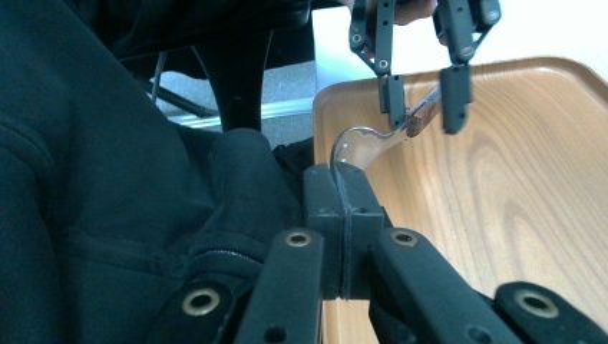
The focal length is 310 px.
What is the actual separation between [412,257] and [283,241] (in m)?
0.03

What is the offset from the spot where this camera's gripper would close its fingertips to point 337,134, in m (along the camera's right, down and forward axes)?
(0.025, -0.043, 0.193)

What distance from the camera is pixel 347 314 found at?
19.7cm

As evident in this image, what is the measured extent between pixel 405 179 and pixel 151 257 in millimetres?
198

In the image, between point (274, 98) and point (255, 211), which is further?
point (274, 98)

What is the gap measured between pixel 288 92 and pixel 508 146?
157.7 cm

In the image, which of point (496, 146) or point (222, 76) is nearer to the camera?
point (496, 146)

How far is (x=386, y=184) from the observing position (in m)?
0.26

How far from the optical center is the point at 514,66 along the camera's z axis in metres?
0.32

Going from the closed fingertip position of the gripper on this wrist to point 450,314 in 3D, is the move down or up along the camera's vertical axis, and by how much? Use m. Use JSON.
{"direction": "down", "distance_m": 0.017}

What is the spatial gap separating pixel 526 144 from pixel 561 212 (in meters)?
0.07

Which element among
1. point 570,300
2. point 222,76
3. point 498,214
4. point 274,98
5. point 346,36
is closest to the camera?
point 570,300

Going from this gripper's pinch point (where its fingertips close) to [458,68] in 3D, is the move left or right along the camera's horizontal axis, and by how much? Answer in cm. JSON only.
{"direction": "right", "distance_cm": 8.6}

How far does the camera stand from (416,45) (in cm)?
38.8

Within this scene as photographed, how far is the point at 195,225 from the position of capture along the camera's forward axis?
245 millimetres

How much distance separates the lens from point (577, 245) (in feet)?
0.66

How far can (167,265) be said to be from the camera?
210 mm

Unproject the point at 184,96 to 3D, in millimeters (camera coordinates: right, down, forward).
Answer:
(-732, -460, 1909)

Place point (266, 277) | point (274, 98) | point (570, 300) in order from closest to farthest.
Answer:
1. point (266, 277)
2. point (570, 300)
3. point (274, 98)

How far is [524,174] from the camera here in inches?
9.53

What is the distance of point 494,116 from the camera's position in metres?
0.29

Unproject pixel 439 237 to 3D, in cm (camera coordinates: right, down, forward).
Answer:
(9.7, 4.7, 22.1)

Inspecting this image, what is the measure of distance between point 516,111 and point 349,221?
0.931 feet

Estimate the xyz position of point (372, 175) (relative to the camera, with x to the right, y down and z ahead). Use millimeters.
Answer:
(59, 3, 267)

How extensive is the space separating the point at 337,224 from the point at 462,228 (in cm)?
17.5

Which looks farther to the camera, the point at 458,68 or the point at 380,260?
the point at 458,68

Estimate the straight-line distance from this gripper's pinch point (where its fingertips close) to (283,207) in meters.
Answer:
0.15
